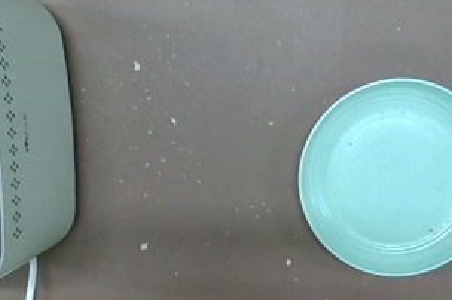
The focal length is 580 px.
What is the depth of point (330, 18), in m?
0.569
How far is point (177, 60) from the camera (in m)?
0.575
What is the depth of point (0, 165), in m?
0.423
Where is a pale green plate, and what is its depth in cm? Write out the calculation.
Pixel: (400, 158)
Endpoints: (399, 79), (399, 275)
Size in the image = 275 - 79 = 196 px
True size ~ 19.8 cm
Depth = focal length * true size / size in the image = 580 * 19.8 / 196 = 58.6 cm
